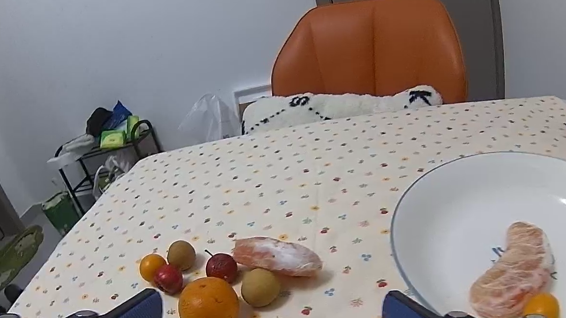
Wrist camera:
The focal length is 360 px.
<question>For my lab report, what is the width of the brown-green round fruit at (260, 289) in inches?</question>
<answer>The width across the brown-green round fruit at (260, 289) works out to 1.0 in.</answer>
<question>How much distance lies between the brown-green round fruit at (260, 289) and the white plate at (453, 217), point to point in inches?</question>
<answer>The straight-line distance between the brown-green round fruit at (260, 289) and the white plate at (453, 217) is 6.2 in.</answer>
